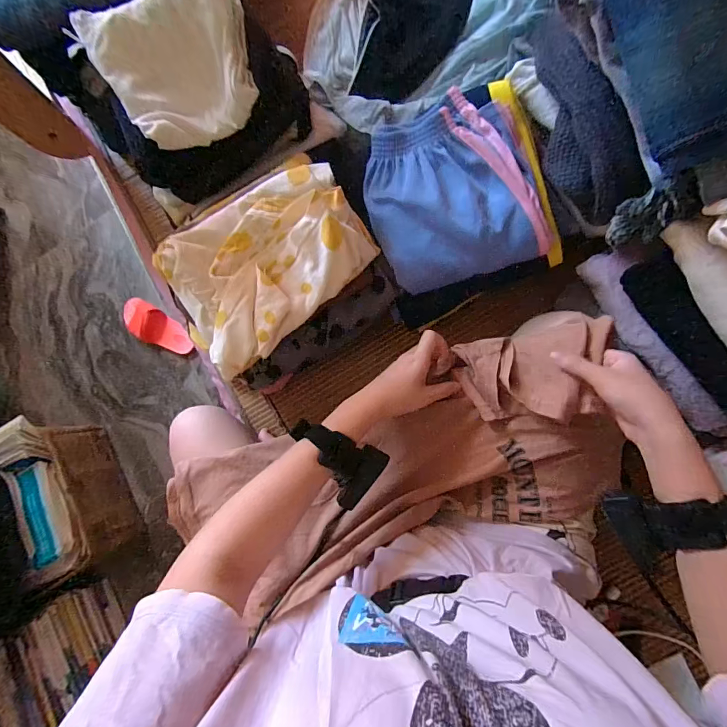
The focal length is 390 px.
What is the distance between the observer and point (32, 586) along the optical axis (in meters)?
0.845

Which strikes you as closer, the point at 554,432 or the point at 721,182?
the point at 721,182

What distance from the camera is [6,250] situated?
1212mm

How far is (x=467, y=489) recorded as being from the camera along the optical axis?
0.478 m

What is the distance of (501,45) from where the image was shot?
1.889 feet

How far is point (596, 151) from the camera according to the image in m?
0.416

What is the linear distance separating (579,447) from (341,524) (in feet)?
0.974

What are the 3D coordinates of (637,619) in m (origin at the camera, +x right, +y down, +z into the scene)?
(0.366, 0.340, 0.516)

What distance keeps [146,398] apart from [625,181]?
44.62 inches

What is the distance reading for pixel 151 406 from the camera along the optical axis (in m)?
1.081

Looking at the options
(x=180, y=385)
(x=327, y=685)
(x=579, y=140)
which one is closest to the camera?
(x=327, y=685)

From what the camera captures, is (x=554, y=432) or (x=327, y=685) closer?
(x=327, y=685)

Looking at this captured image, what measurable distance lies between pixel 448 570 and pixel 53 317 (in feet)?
4.188

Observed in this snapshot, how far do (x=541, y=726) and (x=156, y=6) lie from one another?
73.8cm

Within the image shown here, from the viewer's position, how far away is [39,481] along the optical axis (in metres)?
0.899

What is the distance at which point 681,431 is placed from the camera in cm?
32.9

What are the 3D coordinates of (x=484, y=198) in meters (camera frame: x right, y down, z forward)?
(0.149, -0.204, 0.473)

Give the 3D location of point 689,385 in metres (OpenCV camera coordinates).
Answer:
(0.369, 0.024, 0.431)

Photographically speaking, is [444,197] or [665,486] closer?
[665,486]

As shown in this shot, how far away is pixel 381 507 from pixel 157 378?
850 millimetres

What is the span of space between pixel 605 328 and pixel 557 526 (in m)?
0.230

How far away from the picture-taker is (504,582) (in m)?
0.341

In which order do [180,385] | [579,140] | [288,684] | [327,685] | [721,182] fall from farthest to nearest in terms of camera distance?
1. [180,385]
2. [579,140]
3. [721,182]
4. [288,684]
5. [327,685]
